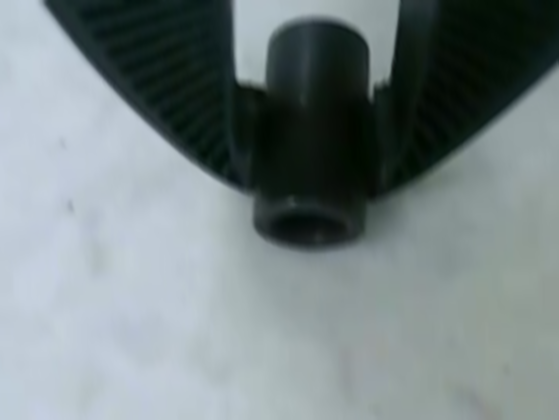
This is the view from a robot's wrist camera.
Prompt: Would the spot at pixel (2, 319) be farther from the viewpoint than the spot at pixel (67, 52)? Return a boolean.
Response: False

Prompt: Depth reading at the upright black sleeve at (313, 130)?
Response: 4.7 inches

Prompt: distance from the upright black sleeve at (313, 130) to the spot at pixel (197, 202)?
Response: 1.1 inches

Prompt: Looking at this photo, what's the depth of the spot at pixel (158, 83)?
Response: 4.1 inches

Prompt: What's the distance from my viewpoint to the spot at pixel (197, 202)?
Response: 5.3 inches

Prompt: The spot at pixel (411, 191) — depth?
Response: 5.3 inches

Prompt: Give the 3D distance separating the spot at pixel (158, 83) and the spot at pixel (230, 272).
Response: 1.5 inches

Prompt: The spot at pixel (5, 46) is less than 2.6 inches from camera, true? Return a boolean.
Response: False

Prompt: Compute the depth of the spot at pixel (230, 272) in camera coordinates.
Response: 5.0 inches

